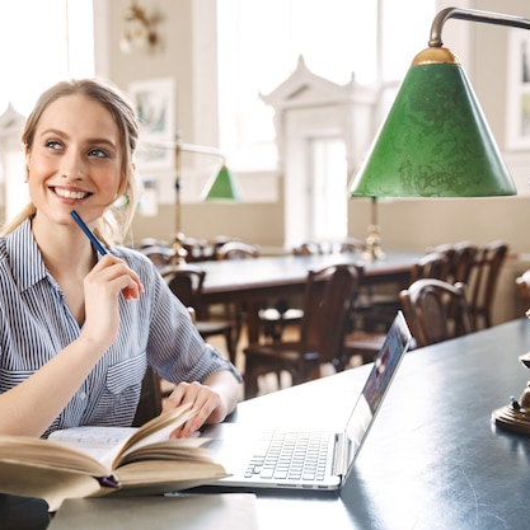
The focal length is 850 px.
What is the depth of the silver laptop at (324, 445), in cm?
132.2
